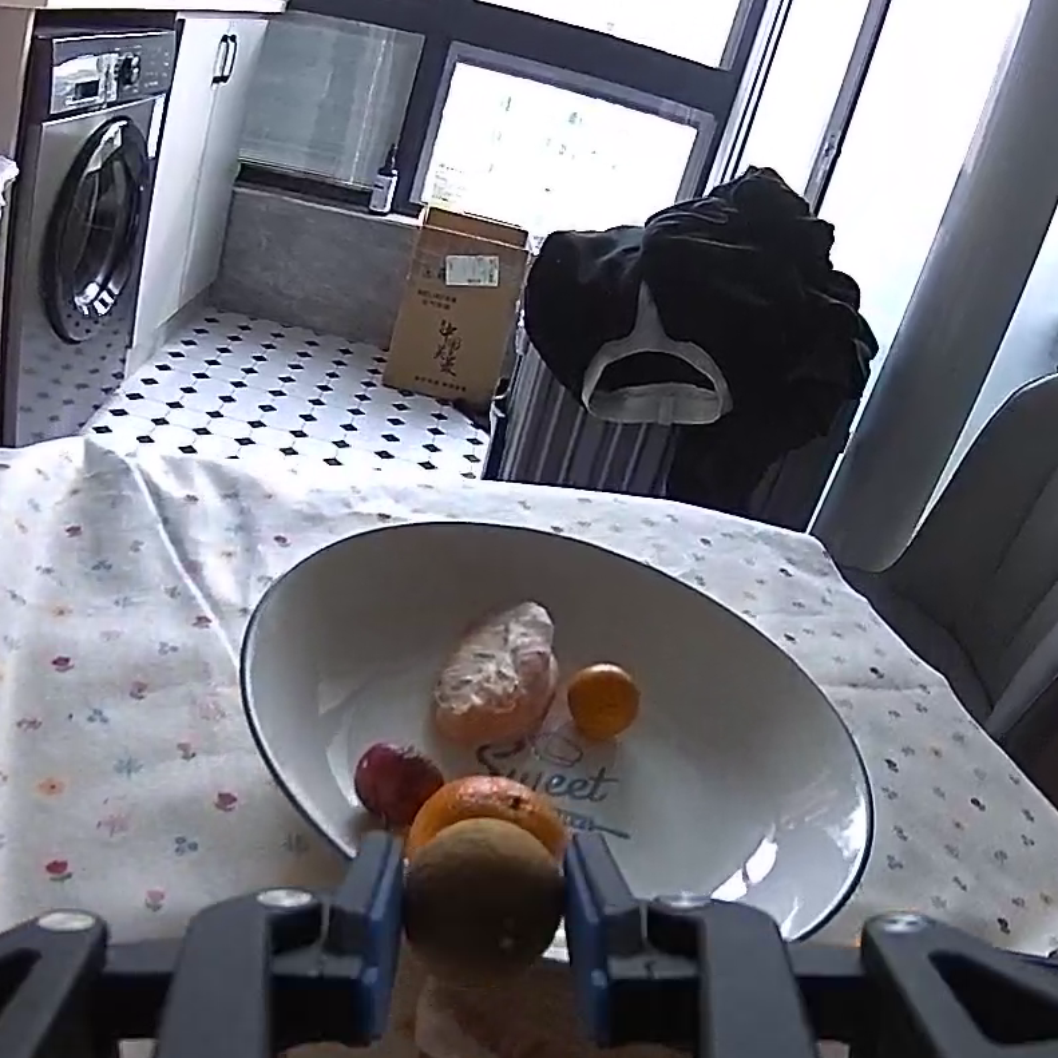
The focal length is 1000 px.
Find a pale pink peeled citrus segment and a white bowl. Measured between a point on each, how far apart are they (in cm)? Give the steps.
Pale pink peeled citrus segment: pixel (496, 684), depth ≈ 32.4 cm
White bowl: pixel (734, 792), depth ≈ 33.5 cm
Gap across the image ≈ 9.2 cm
Depth gap = 33.5 - 32.4 = 1.1 cm
Straight-line distance = √(gap across the image² + depth gap²) = √(9.2² + 1.1²) = 9.3 cm
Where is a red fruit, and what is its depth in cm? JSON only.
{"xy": [392, 780], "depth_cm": 27.3}
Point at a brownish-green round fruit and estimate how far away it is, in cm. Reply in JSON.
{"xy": [482, 888], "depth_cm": 13.0}
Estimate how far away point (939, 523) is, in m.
1.193
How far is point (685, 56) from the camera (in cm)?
231.6
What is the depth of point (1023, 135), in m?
1.004
